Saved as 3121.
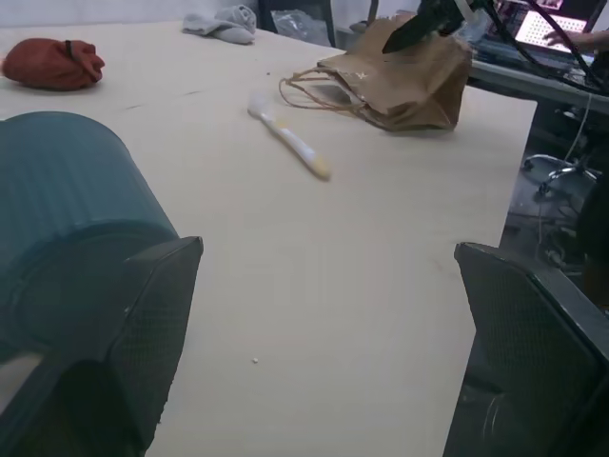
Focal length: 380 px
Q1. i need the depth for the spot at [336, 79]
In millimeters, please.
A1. 474

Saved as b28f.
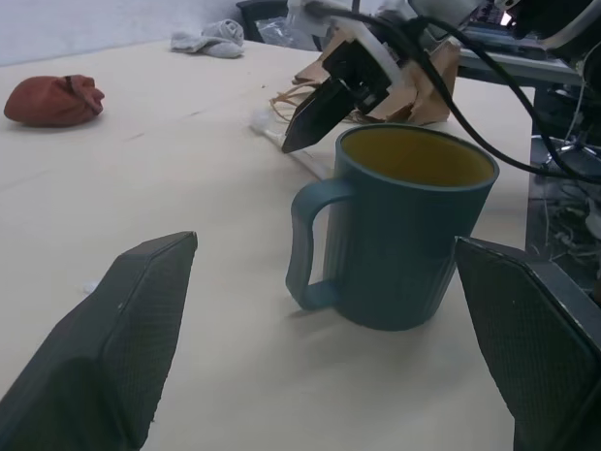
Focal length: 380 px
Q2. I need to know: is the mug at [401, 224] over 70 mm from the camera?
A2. Yes.

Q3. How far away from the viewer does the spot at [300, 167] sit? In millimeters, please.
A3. 373

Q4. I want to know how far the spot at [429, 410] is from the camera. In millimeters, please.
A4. 174

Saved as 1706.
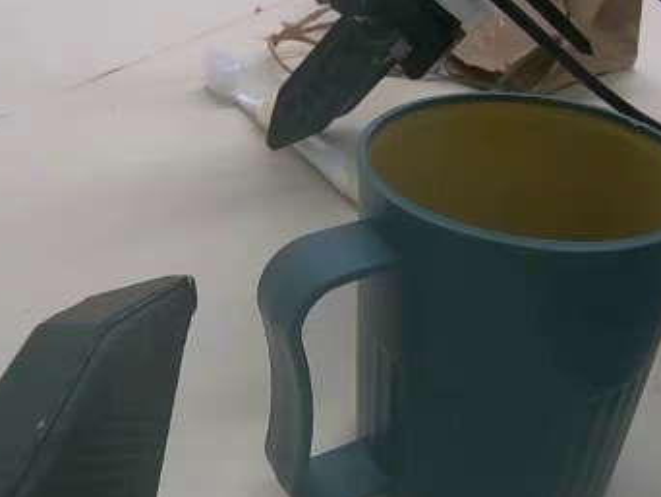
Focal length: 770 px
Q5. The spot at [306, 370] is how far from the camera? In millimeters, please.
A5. 166

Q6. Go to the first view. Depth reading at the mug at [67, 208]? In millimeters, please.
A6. 121

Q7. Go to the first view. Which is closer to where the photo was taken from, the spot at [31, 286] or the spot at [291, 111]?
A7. spot at [31, 286]

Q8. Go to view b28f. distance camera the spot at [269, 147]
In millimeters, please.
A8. 411

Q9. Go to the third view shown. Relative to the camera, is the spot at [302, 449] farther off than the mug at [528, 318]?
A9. Yes.

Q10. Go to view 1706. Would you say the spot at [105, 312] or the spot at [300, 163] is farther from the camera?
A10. spot at [300, 163]

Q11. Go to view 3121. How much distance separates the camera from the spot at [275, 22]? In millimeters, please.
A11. 931

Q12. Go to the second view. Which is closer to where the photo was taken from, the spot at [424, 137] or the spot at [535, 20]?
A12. spot at [424, 137]

